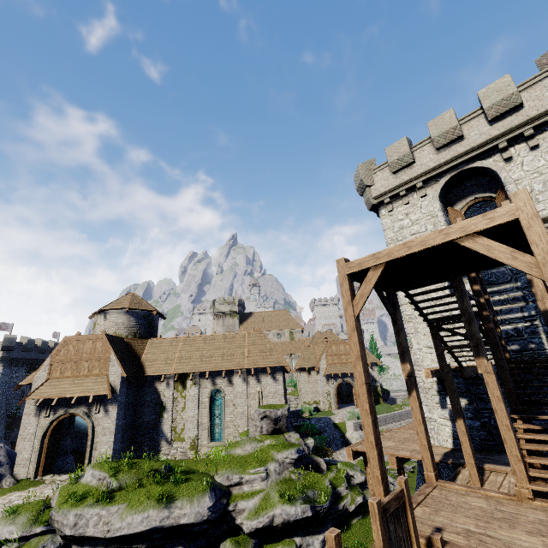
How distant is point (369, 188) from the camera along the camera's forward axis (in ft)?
60.8

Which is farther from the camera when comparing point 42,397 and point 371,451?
point 42,397

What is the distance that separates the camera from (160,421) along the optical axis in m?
21.4

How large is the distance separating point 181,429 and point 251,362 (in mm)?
7277

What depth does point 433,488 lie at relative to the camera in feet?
23.8

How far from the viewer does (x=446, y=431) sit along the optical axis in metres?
12.8

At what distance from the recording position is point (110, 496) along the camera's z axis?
12781mm

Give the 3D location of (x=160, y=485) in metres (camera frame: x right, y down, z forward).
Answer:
(-5.63, 10.47, 13.59)

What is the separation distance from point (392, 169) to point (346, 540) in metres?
22.0

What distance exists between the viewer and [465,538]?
5.18 m

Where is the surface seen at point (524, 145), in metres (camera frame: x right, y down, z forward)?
(12.25, -6.26, 13.40)

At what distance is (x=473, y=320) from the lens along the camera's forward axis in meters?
7.63

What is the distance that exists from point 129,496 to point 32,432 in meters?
11.5

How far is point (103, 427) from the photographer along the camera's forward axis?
61.8ft

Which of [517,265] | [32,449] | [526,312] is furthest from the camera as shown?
[32,449]

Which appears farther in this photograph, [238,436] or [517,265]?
[238,436]

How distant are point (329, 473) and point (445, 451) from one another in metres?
9.52

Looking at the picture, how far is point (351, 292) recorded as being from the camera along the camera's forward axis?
7.31 meters

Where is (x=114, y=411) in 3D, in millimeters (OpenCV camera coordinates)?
(-11165, 9608, 19156)

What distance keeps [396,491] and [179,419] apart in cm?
2120

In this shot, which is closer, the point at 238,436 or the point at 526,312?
the point at 526,312

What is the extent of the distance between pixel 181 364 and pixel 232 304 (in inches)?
1743

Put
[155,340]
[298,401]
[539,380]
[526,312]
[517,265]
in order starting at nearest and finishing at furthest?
[517,265] < [539,380] < [526,312] < [155,340] < [298,401]
